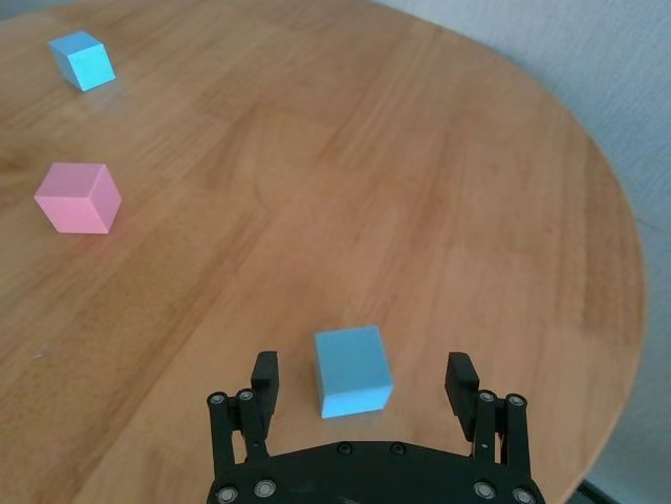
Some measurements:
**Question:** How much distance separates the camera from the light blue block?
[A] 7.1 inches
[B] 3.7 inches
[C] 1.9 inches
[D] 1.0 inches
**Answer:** [A] 7.1 inches

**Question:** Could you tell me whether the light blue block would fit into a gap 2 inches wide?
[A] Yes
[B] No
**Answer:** [A] Yes

